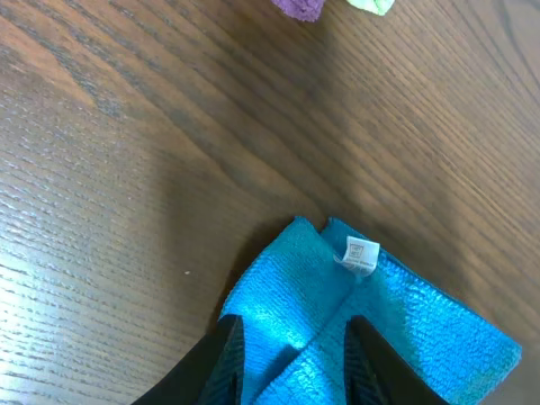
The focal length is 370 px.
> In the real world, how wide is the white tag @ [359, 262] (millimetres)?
roughly 17 millimetres
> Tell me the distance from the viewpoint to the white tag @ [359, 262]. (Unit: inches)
roughly 7.9 inches
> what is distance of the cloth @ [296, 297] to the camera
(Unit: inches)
roughly 7.7 inches
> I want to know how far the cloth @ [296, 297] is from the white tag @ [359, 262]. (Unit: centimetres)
roughly 3.9 centimetres
